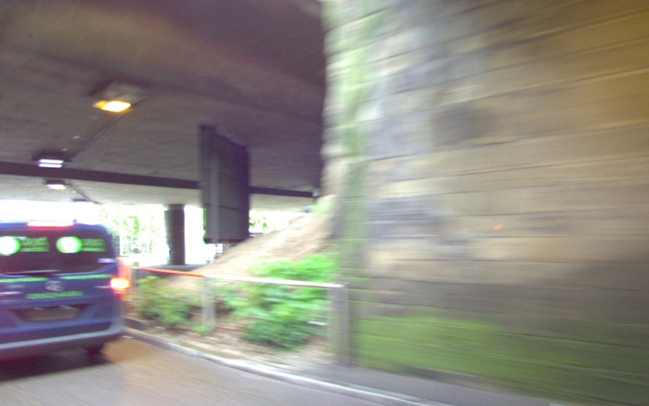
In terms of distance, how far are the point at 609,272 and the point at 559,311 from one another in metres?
0.49

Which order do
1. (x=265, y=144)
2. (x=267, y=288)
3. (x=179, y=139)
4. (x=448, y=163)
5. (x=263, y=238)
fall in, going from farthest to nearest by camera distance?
(x=265, y=144)
(x=179, y=139)
(x=263, y=238)
(x=267, y=288)
(x=448, y=163)

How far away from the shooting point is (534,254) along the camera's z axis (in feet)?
14.7

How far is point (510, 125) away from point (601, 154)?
0.82 m

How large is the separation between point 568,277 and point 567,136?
45.9 inches

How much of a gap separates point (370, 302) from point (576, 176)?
2.36 metres

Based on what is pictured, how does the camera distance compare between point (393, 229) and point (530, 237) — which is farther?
point (393, 229)

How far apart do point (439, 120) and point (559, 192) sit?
4.48 ft

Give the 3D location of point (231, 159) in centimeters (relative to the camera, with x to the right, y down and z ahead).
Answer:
(-267, -120, 1440)

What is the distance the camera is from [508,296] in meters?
4.58

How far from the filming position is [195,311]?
7994mm

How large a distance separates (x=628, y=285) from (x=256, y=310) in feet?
14.3

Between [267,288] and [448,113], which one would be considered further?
[267,288]

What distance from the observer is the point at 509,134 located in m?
4.71

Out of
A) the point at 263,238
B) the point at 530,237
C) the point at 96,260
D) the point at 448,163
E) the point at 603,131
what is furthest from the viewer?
the point at 263,238

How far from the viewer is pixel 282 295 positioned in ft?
22.4

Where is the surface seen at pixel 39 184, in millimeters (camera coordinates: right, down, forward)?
(-13127, -831, 22816)

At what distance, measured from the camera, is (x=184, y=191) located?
27.5m

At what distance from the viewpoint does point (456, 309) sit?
4.83m

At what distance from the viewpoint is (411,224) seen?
5.27 metres

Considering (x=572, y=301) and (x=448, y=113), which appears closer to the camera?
(x=572, y=301)

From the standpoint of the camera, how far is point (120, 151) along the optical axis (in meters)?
15.4

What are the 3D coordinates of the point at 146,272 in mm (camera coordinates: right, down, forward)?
(-3249, 1230, 9004)
